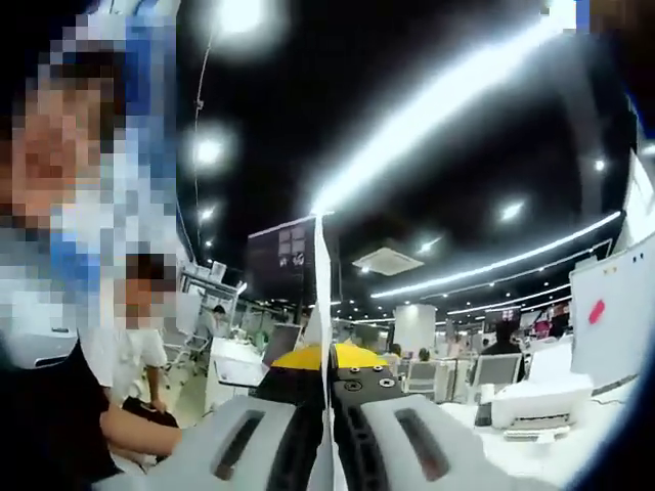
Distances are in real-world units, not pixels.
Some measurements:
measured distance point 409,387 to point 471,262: 261.4 centimeters
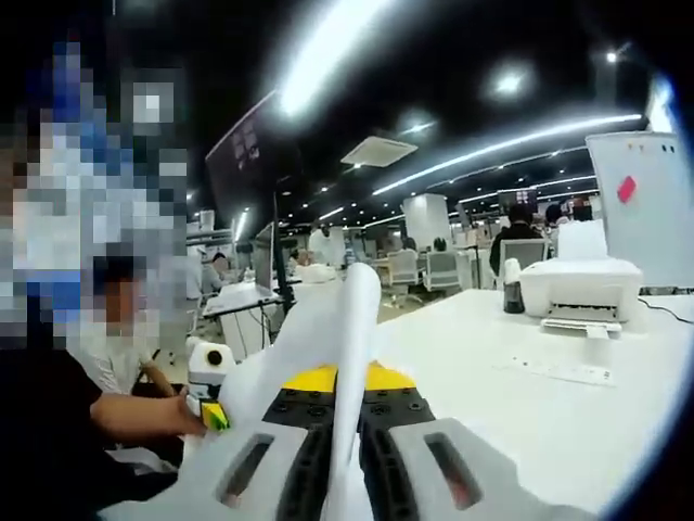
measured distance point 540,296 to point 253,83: 276.2 centimeters
